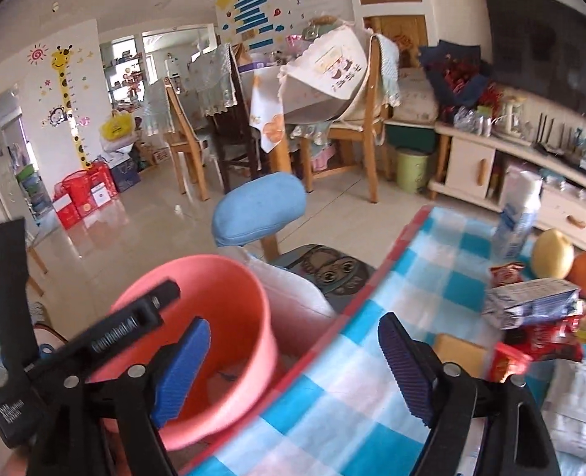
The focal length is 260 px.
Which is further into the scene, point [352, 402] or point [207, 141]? Point [207, 141].
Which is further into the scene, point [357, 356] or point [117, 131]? Point [117, 131].
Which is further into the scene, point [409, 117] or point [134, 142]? Point [134, 142].
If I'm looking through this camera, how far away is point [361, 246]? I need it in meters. Approx. 1.11m.
